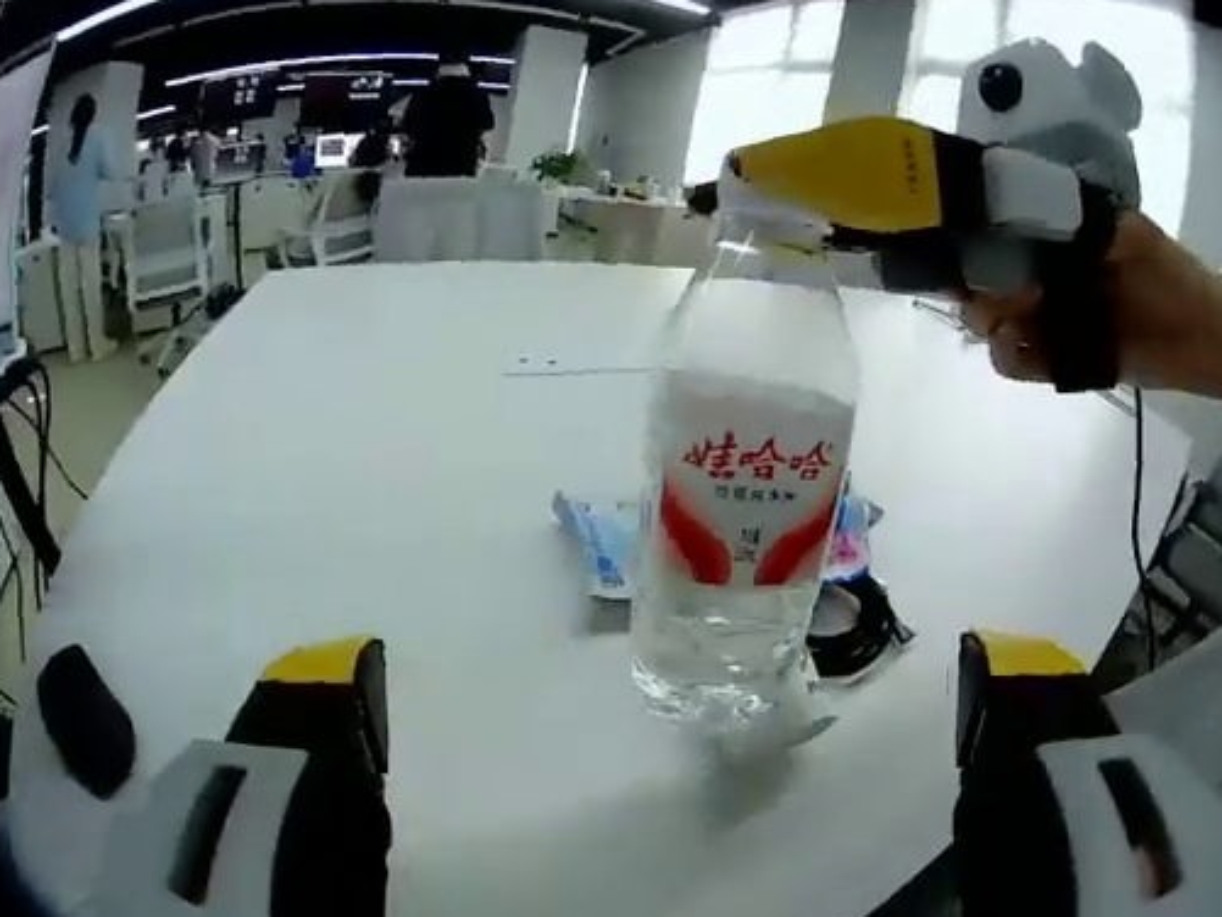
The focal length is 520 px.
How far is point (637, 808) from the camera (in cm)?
18.3
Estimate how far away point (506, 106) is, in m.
4.845
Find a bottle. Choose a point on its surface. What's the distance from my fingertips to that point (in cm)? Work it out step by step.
Where the fingertips would meet: at (662, 614), depth: about 12.4 cm
Bottle: at (757, 384), depth: about 11.3 cm
Forward = object depth - fingertip depth = 11.3 - 12.4 = -1.1 cm
Right of the fingertips: about 2.1 cm
Down from the fingertips: about -5.8 cm
Distance = sqrt(forward^2 + right^2 + down^2) = sqrt((-1.1)^2 + 2.1^2 + (-5.8)^2) = 6.3 cm
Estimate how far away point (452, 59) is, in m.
2.104
